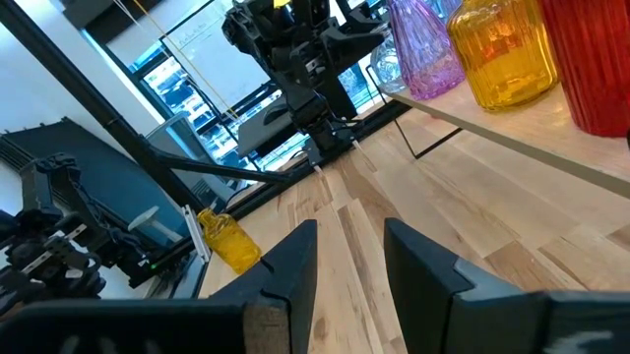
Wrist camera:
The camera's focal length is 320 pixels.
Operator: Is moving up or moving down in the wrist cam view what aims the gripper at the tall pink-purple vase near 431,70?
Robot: up
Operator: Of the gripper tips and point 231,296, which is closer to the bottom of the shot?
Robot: point 231,296
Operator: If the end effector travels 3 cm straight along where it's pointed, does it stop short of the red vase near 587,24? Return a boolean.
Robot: true
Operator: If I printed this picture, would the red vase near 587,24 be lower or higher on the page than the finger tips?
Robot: higher
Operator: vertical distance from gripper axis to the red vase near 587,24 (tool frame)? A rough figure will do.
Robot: up by 7 cm
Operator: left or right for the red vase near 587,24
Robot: right
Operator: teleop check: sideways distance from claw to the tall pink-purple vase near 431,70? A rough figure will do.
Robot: right by 10 cm
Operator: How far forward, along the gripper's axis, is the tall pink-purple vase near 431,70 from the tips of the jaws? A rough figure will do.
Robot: 26 cm
